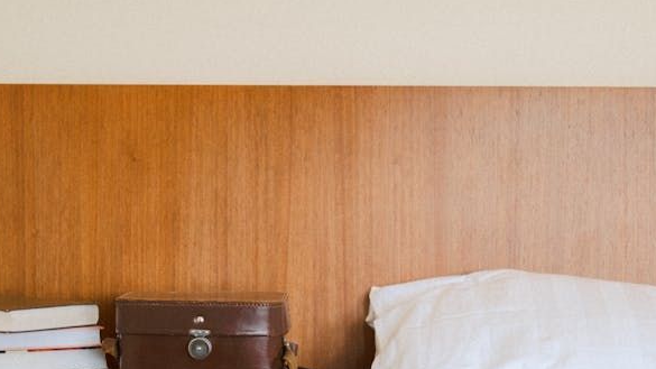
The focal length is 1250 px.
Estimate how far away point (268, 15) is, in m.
1.583
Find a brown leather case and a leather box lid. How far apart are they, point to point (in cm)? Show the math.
Brown leather case: pixel (201, 343), depth ≈ 136.6 cm
Leather box lid: pixel (202, 313), depth ≈ 136.4 cm
Offset in the image plane ≈ 3.3 cm
Depth offset = 136.6 − 136.4 = 0.2 cm
Total distance = √(offset in the image plane² + depth offset²) = √(3.3² + 0.2²) = 3.3 cm
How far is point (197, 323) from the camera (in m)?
1.364
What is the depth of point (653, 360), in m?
1.315
